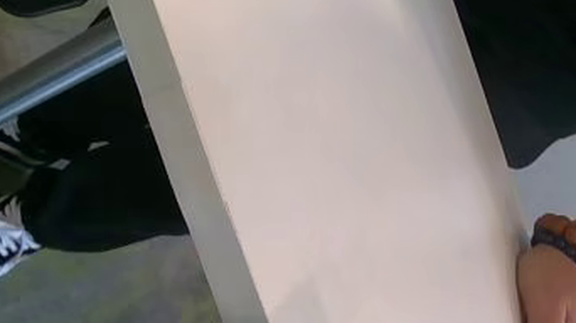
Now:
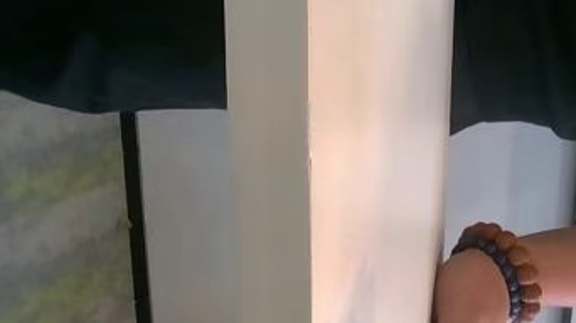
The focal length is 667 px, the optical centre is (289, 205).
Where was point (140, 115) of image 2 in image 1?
hidden
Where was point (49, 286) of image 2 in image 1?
out of view
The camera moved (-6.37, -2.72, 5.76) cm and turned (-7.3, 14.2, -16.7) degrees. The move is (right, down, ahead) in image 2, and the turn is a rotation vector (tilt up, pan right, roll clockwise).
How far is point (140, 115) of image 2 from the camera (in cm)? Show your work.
Match in image 1: hidden, so can't triangulate
Depth by eye ≈ 152.8 cm
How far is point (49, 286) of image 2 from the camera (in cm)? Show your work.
Match in image 1: out of view, so can't triangulate
Depth by eye ≈ 131.2 cm
